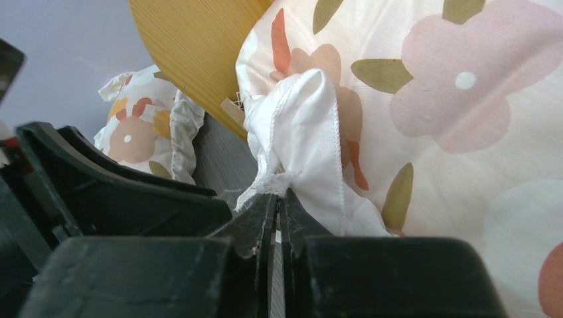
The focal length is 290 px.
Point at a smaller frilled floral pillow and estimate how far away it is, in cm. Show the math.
Pixel: (155, 117)
Endpoints: (108, 115), (199, 128)
Span in the image = √((199 - 108)² + (128 - 115)²) = 92 px
True span ≈ 11.9 cm
Distance = focal length · true span / span in the image = 290 · 11.9 / 92 = 37.5 cm
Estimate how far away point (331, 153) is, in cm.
13.0
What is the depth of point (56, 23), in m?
0.38
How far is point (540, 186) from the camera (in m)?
0.09
